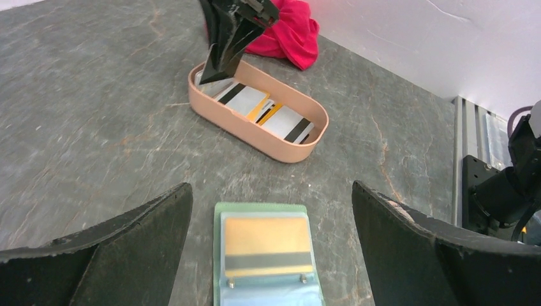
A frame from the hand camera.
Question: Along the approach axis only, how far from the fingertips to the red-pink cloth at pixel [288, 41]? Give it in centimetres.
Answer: ~36 centimetres

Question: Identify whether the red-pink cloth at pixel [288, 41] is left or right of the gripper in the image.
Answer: right

